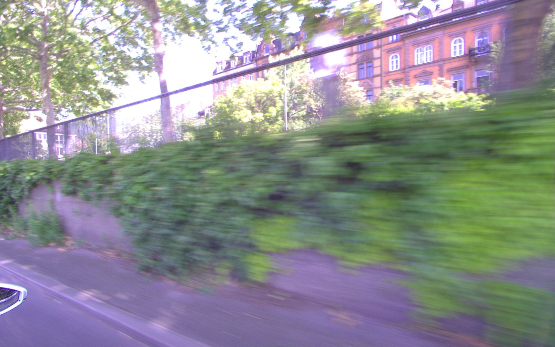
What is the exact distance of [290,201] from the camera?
3.10 m

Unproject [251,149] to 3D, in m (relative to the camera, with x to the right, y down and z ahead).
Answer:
(-0.28, -0.31, 3.11)

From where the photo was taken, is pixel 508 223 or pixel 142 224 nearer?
pixel 508 223

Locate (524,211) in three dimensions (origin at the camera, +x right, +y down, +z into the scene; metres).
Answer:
(1.82, 0.23, 2.09)

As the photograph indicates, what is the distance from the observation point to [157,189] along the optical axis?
3.94m

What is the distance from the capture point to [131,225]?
4173mm

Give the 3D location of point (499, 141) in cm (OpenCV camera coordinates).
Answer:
(170, -28, 218)

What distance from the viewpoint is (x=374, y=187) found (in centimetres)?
257

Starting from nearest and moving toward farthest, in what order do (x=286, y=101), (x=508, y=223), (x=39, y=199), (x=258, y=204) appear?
(x=508, y=223), (x=258, y=204), (x=286, y=101), (x=39, y=199)

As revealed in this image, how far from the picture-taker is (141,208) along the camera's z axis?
4.06 metres

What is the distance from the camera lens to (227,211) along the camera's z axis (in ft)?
10.5

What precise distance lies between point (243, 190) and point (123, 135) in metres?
3.46

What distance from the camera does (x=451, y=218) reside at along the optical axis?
2.25 m

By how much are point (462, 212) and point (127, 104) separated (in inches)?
212

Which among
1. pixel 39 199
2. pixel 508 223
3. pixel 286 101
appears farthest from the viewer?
pixel 39 199

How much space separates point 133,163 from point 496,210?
441 centimetres

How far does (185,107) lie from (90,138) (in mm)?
3135

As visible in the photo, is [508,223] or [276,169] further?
[276,169]

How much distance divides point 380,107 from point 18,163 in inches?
356

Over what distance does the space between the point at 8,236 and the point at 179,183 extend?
22.0 ft

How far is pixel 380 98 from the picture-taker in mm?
2787

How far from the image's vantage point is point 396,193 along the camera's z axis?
2.60 metres

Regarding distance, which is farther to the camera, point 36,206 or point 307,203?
point 36,206
